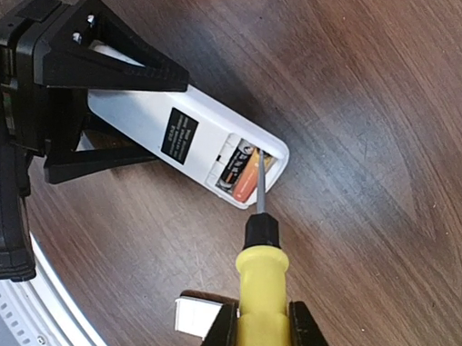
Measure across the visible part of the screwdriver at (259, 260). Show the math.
Real span ≈ 1.8 cm
Edges: (236, 260), (287, 260)
Span in pixels = 287 - 236 = 51 px
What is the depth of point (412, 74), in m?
0.191
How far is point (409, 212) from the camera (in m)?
0.192
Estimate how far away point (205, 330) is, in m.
0.203
